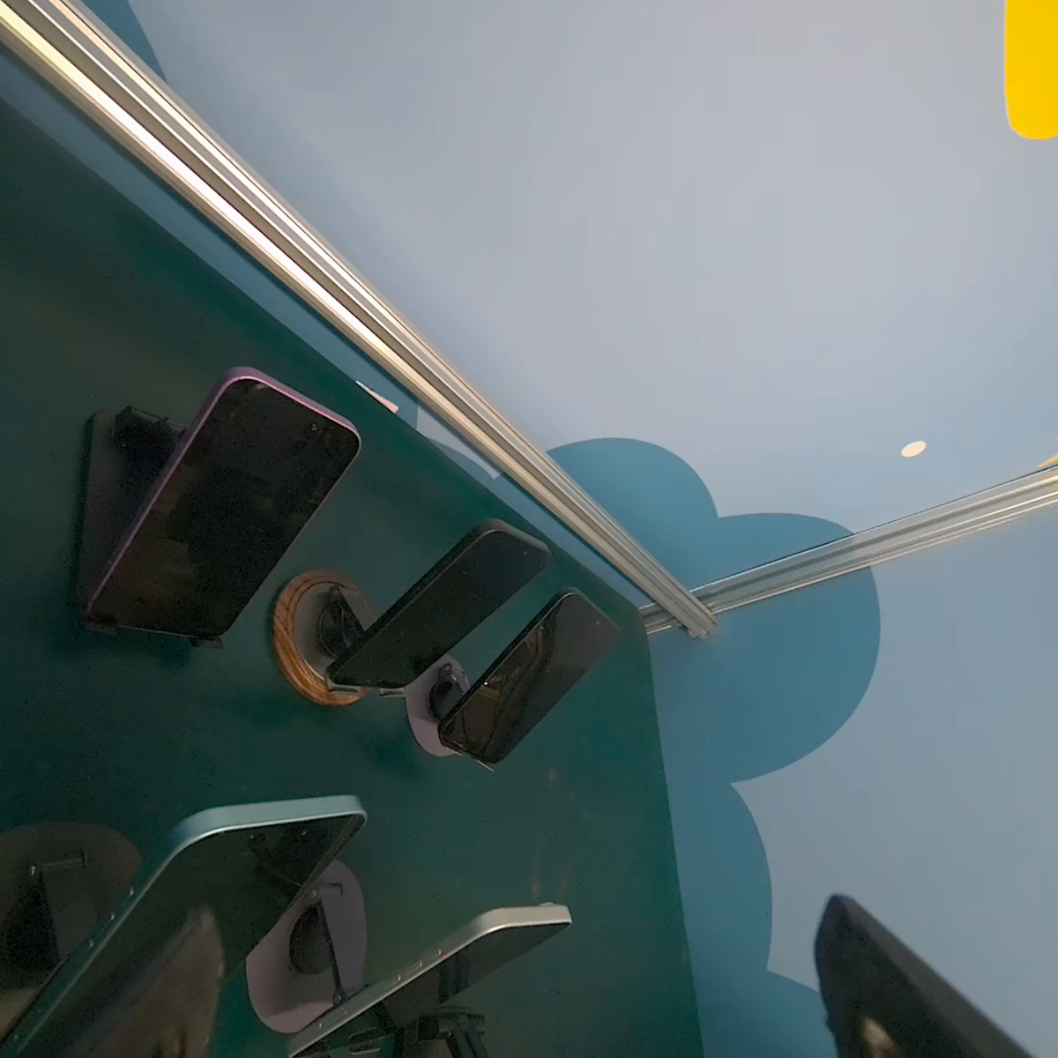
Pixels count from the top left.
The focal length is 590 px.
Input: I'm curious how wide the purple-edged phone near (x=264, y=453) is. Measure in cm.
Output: approx. 7.0 centimetres
